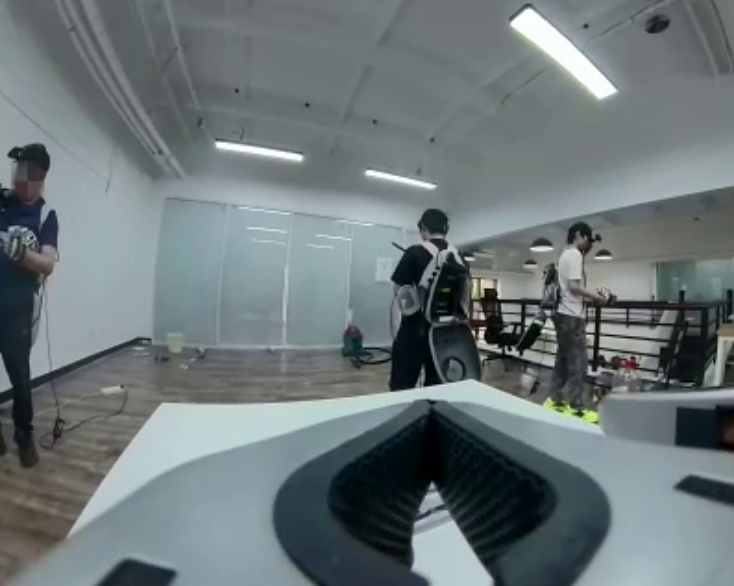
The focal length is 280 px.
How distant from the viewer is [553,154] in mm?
3159

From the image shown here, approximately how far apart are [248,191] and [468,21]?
4.059 metres

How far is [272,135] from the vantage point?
426.0 cm

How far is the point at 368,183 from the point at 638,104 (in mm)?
4522

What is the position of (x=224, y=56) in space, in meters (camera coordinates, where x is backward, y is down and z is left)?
(-2.650, -2.777, 1.878)

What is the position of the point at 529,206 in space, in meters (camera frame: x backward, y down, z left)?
(-3.663, -1.332, -2.460)

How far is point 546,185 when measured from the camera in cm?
333.9

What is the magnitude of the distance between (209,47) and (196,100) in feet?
2.465

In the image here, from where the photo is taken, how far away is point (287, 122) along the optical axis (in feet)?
12.321

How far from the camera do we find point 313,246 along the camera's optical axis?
4.854 meters

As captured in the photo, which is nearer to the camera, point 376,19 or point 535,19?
point 535,19

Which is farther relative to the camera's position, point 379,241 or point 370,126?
point 379,241

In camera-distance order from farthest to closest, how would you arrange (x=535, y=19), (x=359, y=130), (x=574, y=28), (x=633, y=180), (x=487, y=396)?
(x=359, y=130) > (x=633, y=180) > (x=574, y=28) > (x=535, y=19) > (x=487, y=396)

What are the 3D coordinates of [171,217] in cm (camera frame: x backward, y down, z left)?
(-417.2, -115.5, 323.8)

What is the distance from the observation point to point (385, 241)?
5.240 meters

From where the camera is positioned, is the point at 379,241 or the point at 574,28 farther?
the point at 379,241

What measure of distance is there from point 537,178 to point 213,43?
15.424 feet

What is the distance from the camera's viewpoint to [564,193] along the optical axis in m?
3.050

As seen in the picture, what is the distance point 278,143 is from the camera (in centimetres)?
446.7

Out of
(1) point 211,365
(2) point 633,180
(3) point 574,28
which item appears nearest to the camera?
(3) point 574,28

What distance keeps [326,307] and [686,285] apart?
259.25 inches

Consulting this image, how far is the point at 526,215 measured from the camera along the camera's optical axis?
372.7cm

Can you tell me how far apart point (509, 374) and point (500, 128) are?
145.30 inches
